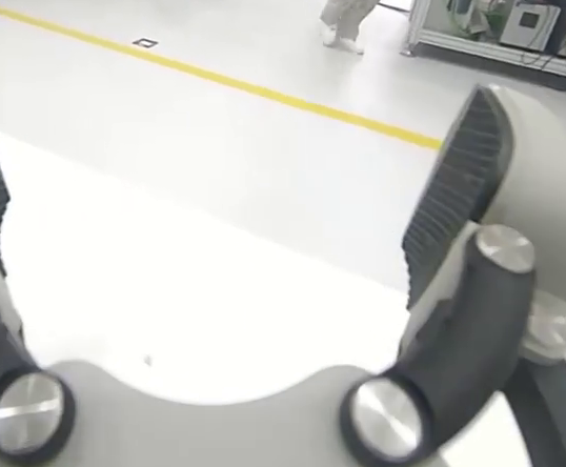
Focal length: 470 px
- What depth does the camera see point (422, 350) at? (in metres) Number only.
= 0.08
- Which one's further back, point (109, 119) or point (264, 45)?
= point (264, 45)
- Compare point (423, 141) with point (443, 57): which one is closer to the camera?
= point (423, 141)
- What depth would a depth sensor at the camera report for point (264, 1)? (in metres) Number only.
= 3.51
- Next, the distance between point (152, 329) and point (264, 45). (in metres) Number only.
= 2.69
- how far is it point (264, 1) to point (422, 350)
(in metres) Number only.
= 3.92
- From point (109, 119), how far is point (443, 57)? (in metres) Number only.
= 2.28
